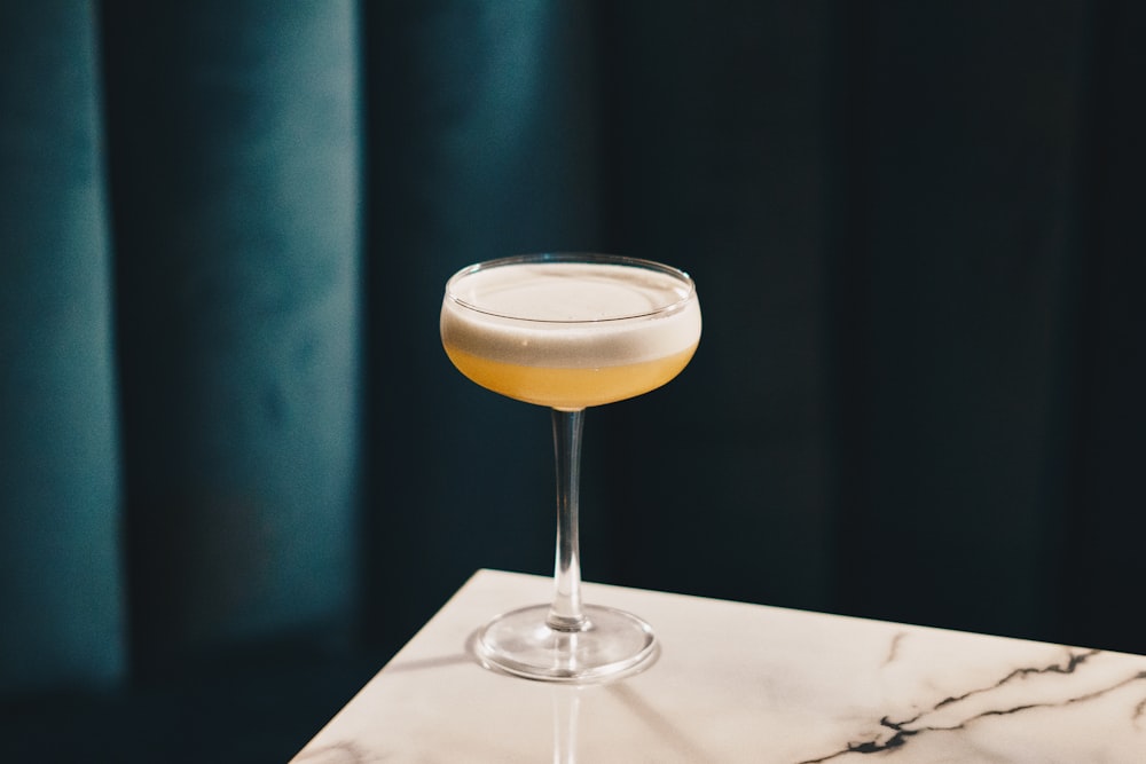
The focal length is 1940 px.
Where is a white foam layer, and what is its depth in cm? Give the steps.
Pixel: (570, 315)
Endpoints: (441, 313), (698, 315)
Span in pixels = √((698 - 441)² + (315 - 313)²) = 257 px
Actual span ≈ 9.4 cm
Depth = focal length · actual span / span in pixels = 1940 · 9.4 / 257 = 71.0 cm
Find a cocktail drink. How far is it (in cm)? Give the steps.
Pixel: (567, 375)
Endpoints: (564, 680), (571, 254)
Span in pixels = √((571 - 564)² + (680 - 254)²) = 426 px
Actual span ≈ 15.9 cm
Depth = focal length · actual span / span in pixels = 1940 · 15.9 / 426 = 72.4 cm
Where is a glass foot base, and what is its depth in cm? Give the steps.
Pixel: (565, 648)
Endpoints: (473, 644), (654, 646)
Span in pixels = √((654 - 473)² + (646 - 644)²) = 181 px
Actual span ≈ 6.9 cm
Depth = focal length · actual span / span in pixels = 1940 · 6.9 / 181 = 74.0 cm
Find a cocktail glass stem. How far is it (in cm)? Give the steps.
Pixel: (567, 521)
Endpoints: (567, 411), (567, 629)
Span in pixels = 629 - 411 = 218 px
Actual span ≈ 8.3 cm
Depth = focal length · actual span / span in pixels = 1940 · 8.3 / 218 = 73.9 cm
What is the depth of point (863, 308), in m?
1.006
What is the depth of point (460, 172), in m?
0.994
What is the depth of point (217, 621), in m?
1.000
